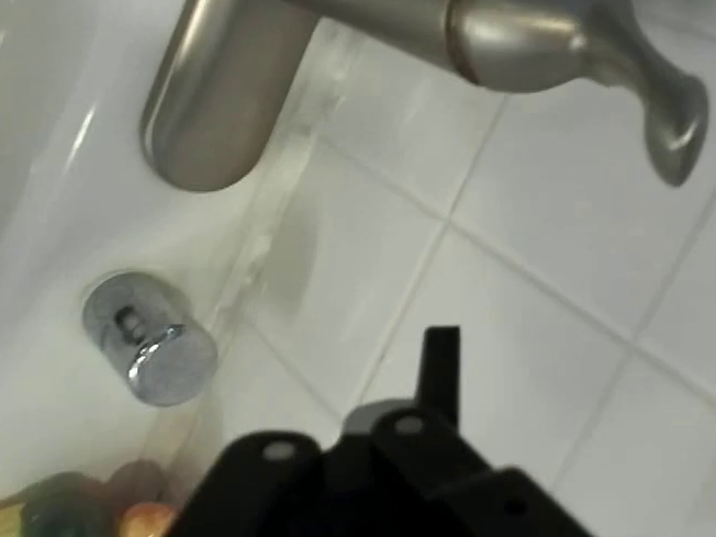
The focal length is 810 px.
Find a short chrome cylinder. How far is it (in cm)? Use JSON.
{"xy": [152, 338], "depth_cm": 35.8}
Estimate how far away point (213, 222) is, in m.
0.415
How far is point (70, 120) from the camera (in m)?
0.352
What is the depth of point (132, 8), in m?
0.348
